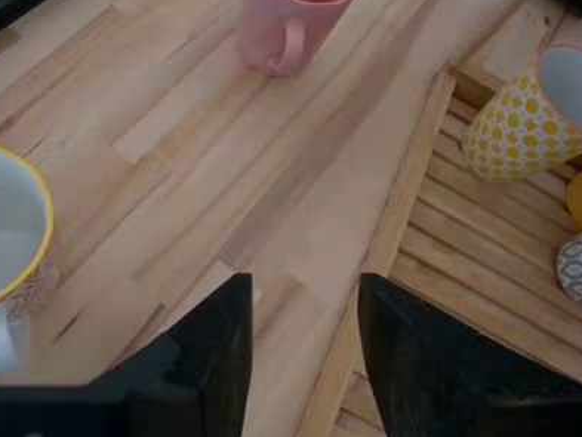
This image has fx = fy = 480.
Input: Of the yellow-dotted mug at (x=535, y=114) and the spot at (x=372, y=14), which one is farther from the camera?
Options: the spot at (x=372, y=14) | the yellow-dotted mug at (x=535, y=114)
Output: the spot at (x=372, y=14)
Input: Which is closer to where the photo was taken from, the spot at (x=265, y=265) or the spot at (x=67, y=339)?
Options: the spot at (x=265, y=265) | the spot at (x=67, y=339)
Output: the spot at (x=67, y=339)
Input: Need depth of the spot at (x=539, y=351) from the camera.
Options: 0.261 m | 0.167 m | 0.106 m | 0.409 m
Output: 0.409 m
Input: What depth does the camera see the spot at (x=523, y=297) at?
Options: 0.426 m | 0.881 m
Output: 0.426 m
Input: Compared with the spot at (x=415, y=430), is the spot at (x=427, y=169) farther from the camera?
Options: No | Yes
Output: Yes
